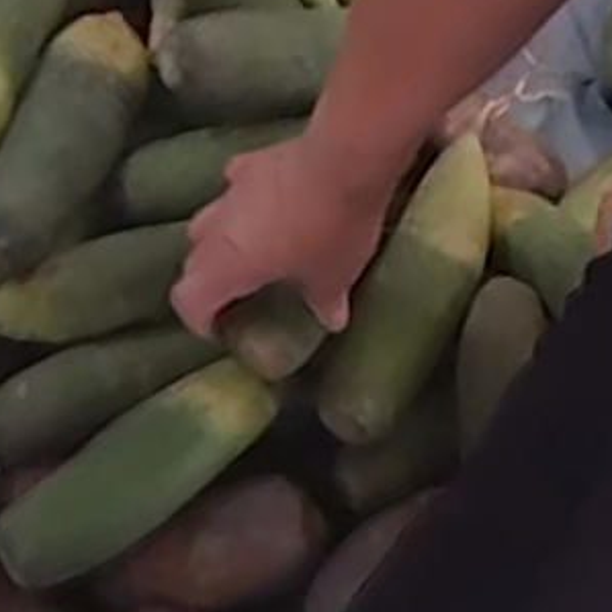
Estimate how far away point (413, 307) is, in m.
0.66
